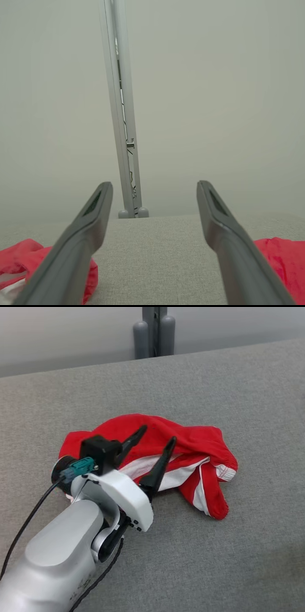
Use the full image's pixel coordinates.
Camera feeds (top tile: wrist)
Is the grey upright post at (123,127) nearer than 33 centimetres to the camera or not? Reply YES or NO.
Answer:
NO
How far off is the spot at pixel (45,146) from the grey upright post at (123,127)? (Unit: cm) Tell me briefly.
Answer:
About 26.9 centimetres, straight-line.
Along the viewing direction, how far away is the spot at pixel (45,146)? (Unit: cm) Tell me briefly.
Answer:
70.6 centimetres from the camera.
